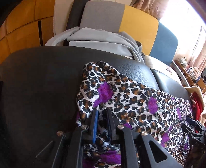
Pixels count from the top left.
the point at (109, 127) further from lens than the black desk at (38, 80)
no

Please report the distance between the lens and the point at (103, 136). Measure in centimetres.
about 9.7 centimetres

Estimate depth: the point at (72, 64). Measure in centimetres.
about 18.8 centimetres

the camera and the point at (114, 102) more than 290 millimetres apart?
no

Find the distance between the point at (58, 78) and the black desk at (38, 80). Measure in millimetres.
about 55 millimetres

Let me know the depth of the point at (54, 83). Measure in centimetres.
about 14.5 centimetres

